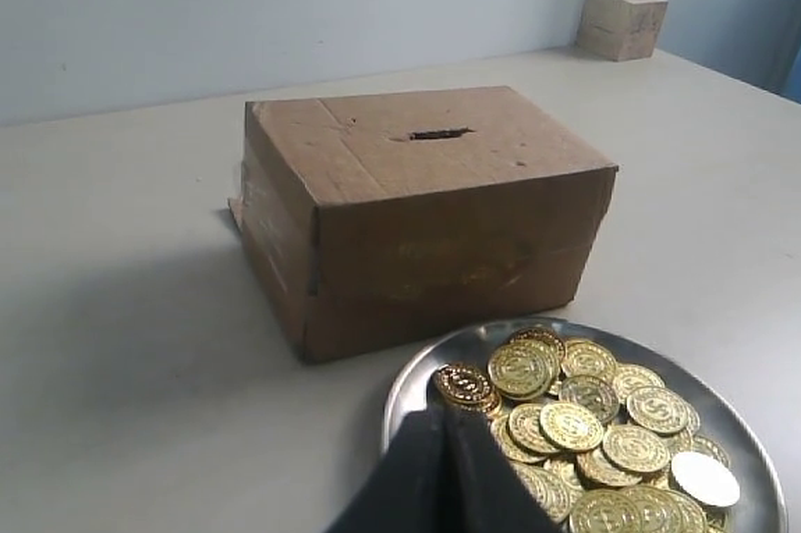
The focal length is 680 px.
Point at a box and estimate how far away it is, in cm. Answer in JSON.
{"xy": [410, 216], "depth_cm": 36.1}
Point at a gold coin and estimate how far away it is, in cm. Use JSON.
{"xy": [571, 426], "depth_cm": 37.1}
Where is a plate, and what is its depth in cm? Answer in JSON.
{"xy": [759, 526], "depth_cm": 33.4}
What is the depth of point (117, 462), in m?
0.326
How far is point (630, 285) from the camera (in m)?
0.505
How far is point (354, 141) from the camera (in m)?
0.396
